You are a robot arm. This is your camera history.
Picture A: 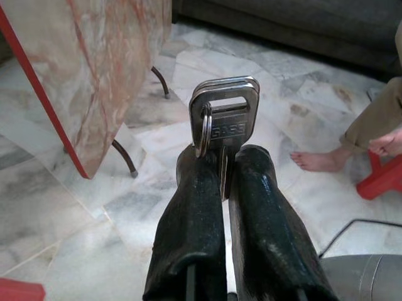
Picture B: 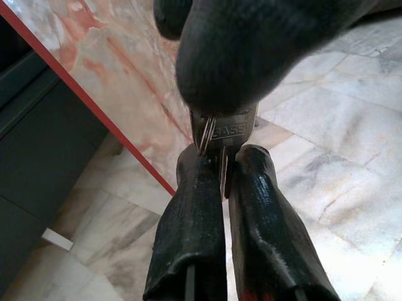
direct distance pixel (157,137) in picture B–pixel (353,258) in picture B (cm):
67.3
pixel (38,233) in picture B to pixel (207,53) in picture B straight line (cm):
107.4
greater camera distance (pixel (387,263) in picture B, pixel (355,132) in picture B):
pixel (355,132) in picture B
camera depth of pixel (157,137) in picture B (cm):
51.8
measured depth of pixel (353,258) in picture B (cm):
74.1
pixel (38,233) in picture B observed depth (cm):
90.1
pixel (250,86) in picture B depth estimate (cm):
6.9
